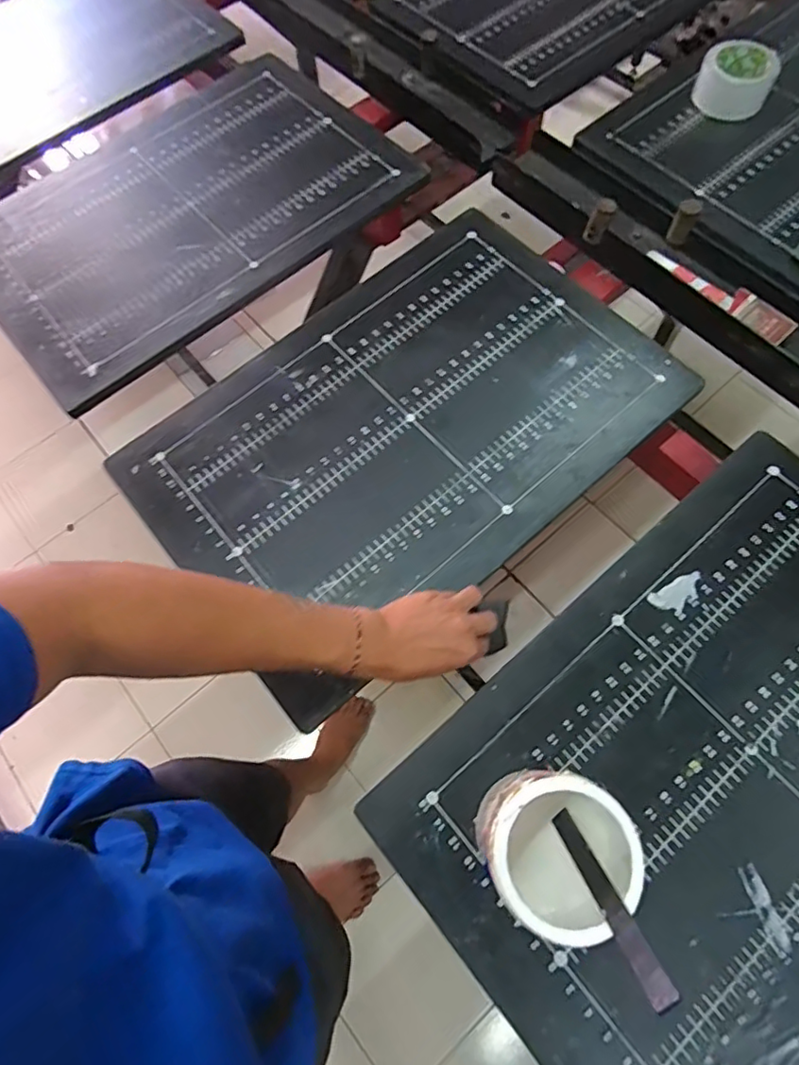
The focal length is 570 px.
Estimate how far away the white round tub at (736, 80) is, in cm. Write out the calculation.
Edge pixels: (695, 80), (776, 80)
True size ≈ 11.9 cm
Size in pixels = 776 - 695 = 81 px
Depth = focal length · true size / size in pixels = 570 · 11.9 / 81 = 83.7 cm
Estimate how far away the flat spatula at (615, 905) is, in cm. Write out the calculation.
Edge pixels: (554, 816), (670, 1009)
True size ≈ 15.0 cm
Size in pixels = √((670 - 554)² + (1009 - 816)²) = 225 px
Depth = focal length · true size / size in pixels = 570 · 15.0 / 225 = 38.0 cm
